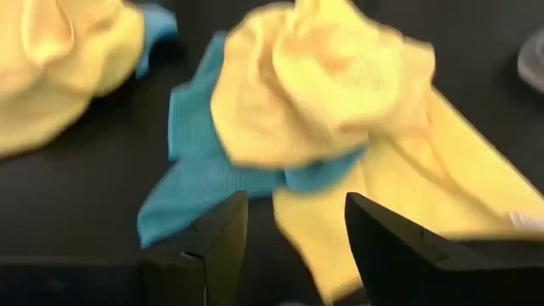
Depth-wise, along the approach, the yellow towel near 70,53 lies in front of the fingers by six inches.
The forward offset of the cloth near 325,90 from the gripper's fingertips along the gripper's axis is four inches.
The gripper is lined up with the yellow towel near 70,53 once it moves seven inches left and two inches up.
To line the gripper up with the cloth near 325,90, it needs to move one inch right.
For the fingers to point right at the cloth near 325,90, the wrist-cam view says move up.
